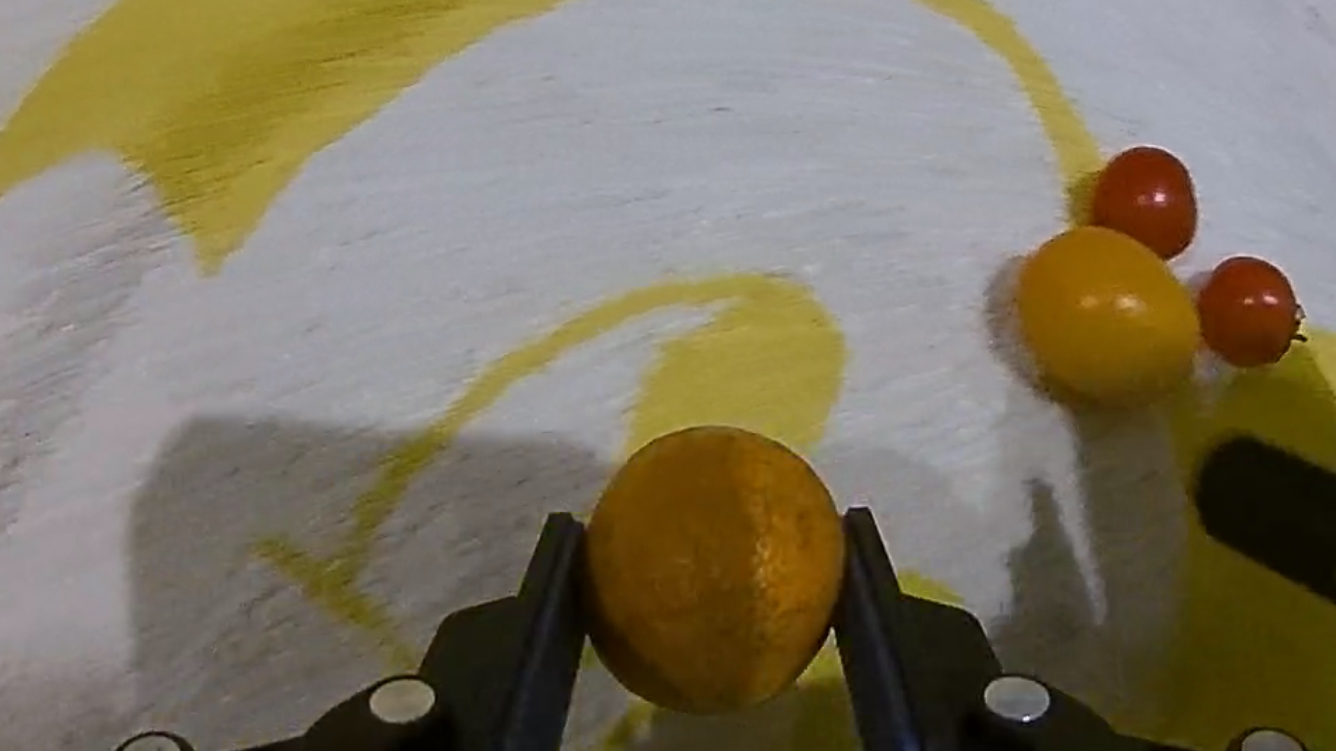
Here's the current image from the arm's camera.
1. If this image loads line by line from the bottom up, which of the oval fruit at [1142, 196] or the orange at [713, 544] appears on screen first?
the orange
2. Mirror this picture across its horizontal midline: is the oval fruit at [1142, 196] now right or left of centre?
right
3. From the camera's angle, does the oval fruit at [1142, 196] head right if it's pushed away from the orange at [713, 544]?
yes
4. If both were the same real size, which would look bigger in the photo: the orange at [713, 544] or the oval fruit at [1142, 196]?
the orange
